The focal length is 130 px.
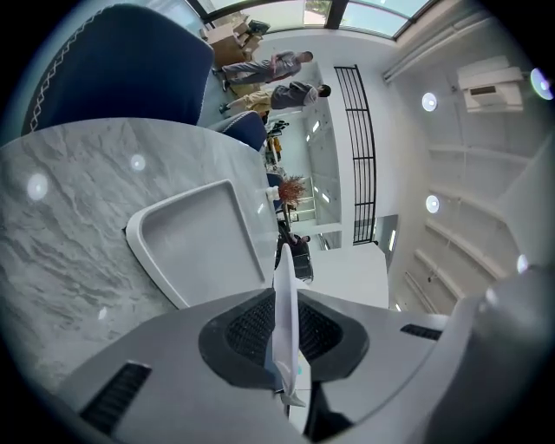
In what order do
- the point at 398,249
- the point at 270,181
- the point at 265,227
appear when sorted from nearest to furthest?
1. the point at 265,227
2. the point at 270,181
3. the point at 398,249

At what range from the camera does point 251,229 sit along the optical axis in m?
0.47

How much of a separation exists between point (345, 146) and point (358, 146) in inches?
15.90

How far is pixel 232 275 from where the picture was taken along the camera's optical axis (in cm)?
27.4

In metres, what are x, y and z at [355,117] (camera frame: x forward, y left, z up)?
(2.787, -2.118, 2.973)

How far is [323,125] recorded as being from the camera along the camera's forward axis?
3494 millimetres

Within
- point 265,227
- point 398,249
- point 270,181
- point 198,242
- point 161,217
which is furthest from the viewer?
point 398,249

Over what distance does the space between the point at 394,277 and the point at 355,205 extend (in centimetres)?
396.4

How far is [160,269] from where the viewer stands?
118 millimetres

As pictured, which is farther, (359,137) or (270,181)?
(359,137)

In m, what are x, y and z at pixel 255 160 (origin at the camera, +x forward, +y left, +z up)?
(0.649, 0.132, 0.330)

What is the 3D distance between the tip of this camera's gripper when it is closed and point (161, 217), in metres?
0.16

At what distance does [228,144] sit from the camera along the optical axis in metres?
0.36

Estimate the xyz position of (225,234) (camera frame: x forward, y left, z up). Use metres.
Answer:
(0.279, 0.121, -0.025)

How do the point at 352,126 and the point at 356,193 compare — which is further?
the point at 356,193

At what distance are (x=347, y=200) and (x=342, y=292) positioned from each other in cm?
263.2

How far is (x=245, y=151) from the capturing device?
517mm

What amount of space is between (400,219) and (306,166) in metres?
4.31

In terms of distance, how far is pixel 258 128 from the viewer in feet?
1.87

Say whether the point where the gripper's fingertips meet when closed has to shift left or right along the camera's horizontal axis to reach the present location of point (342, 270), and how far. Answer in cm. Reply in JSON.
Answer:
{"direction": "right", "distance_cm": 163.8}

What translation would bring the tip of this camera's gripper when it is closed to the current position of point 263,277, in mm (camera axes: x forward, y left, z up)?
(323, 67, -136)

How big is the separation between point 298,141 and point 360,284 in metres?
5.52

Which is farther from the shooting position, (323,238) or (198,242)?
(323,238)

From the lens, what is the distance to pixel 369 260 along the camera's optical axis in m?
3.24

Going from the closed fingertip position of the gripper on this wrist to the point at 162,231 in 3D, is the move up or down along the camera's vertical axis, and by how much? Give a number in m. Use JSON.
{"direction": "up", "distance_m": 0.043}

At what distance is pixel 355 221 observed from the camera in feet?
13.43

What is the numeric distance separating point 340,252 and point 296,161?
406.9cm
